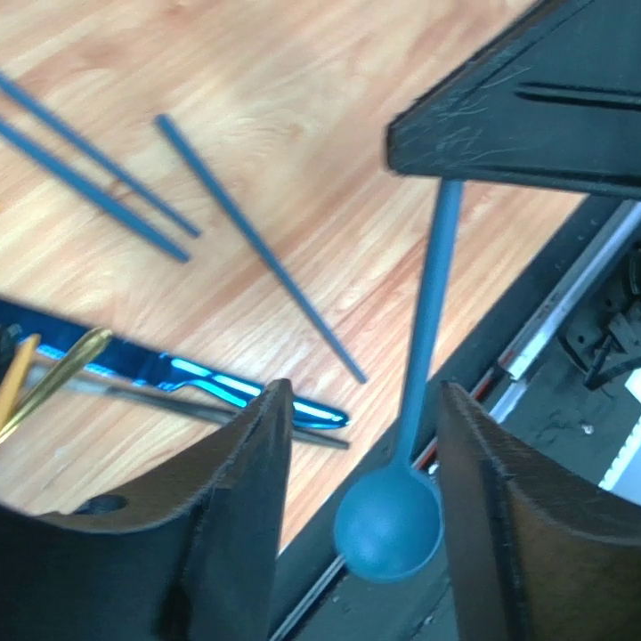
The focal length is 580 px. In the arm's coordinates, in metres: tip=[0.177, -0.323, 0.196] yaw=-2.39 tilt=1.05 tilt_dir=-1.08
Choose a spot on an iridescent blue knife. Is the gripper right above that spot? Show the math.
Iridescent blue knife: at (151, 368)
Where the gripper would land: (226, 397)
Error right in the image: about -0.039 m
Error up in the image: about 0.014 m
Image right, in the arm's axes = (cos(yaw), sin(yaw)) = (cos(-2.39), sin(-2.39)) = (-0.731, -0.683)
Image up, in the arm's axes = (-sin(yaw), cos(yaw)) = (0.683, -0.731)
Move = error right * image right + error up * image up = -0.039 * (-0.731, -0.683) + 0.014 * (0.683, -0.731) = (0.038, 0.016) m
Target = tip + move = (0.177, -0.323) + (0.038, 0.016) = (0.215, -0.307) m
Length of the move = sqrt(0.038^2 + 0.016^2) = 0.041 m
Lined up (within 0.02 m)? 0.041 >= 0.02, so no
